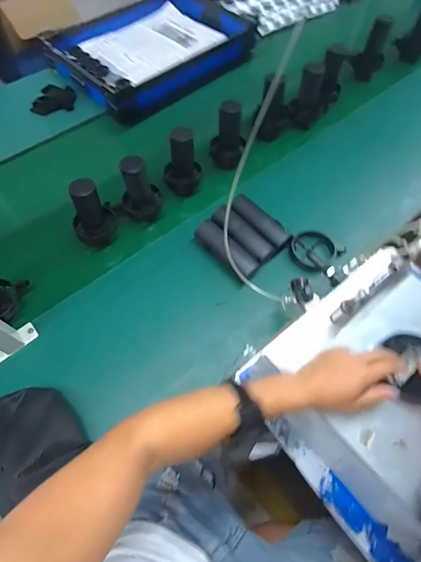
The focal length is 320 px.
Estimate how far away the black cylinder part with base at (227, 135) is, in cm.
81.1
